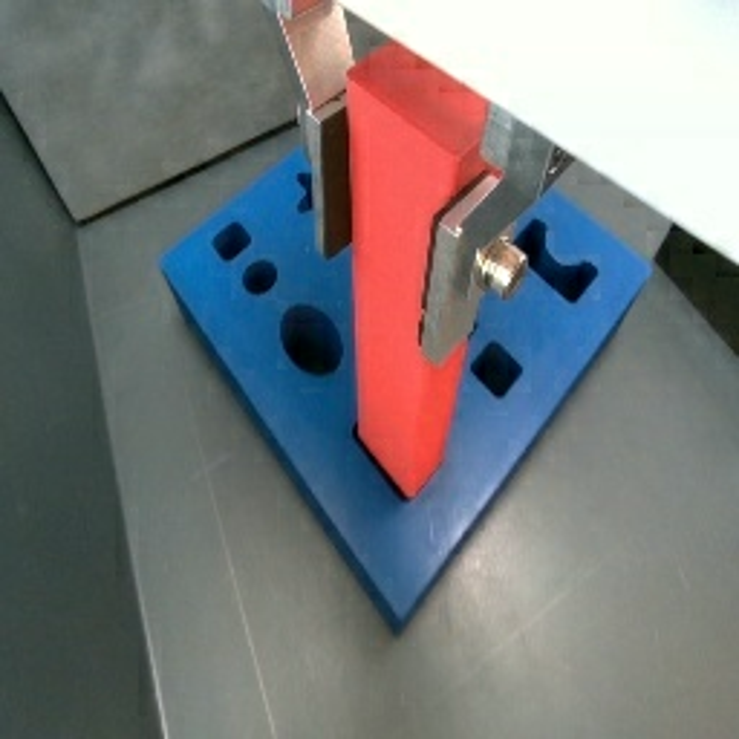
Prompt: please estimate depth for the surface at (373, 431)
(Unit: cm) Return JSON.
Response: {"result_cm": 22.2}

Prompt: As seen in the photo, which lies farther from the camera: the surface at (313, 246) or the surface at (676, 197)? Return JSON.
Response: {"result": "surface at (313, 246)"}

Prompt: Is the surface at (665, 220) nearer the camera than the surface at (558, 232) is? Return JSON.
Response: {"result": false}

